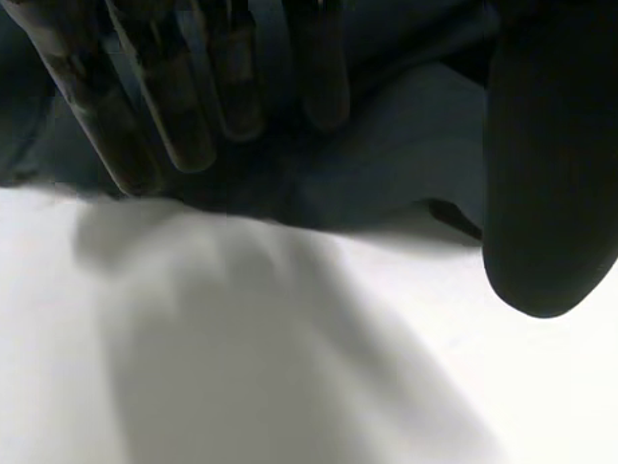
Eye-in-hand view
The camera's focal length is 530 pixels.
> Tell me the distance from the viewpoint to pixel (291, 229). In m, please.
0.23 m
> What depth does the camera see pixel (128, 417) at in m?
0.17 m
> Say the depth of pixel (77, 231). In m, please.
0.25 m
